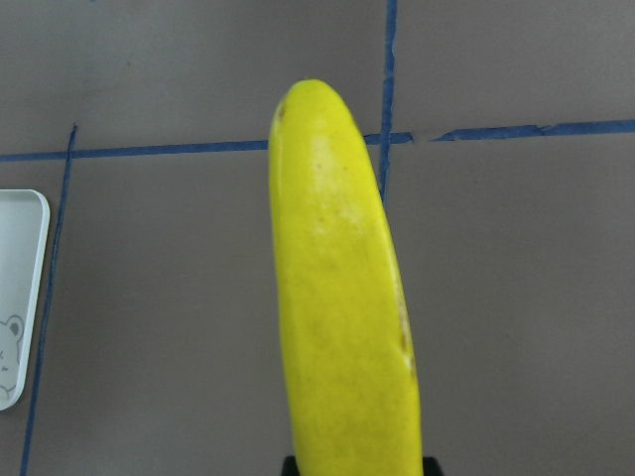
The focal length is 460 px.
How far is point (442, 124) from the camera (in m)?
0.401
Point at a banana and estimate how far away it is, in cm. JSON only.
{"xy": [344, 327], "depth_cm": 12.0}
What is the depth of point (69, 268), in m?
0.543
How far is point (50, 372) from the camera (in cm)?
53.2
